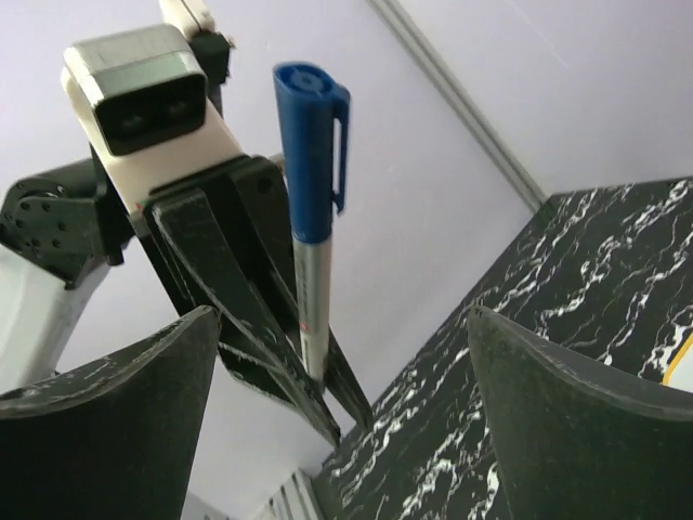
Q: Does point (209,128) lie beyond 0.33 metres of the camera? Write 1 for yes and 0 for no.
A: 0
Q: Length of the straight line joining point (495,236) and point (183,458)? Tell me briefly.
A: Best guess: 0.857 metres.
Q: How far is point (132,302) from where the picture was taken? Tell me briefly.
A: 0.688 metres.
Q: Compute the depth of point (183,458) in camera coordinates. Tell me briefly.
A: Approximately 0.113 metres.
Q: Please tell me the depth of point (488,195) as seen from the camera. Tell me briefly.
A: 0.881 metres or so.
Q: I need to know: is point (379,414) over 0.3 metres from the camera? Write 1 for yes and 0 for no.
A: 1
